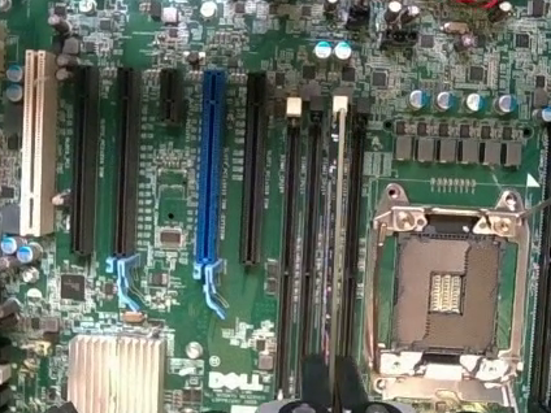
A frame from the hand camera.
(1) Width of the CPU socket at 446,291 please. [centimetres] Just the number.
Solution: 7.8
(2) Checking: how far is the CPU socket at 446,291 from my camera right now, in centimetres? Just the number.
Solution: 24.7
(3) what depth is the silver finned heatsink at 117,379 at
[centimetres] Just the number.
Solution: 24.6
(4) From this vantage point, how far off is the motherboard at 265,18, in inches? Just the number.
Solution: 9.6
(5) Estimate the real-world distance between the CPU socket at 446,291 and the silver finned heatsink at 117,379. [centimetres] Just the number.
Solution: 16.5
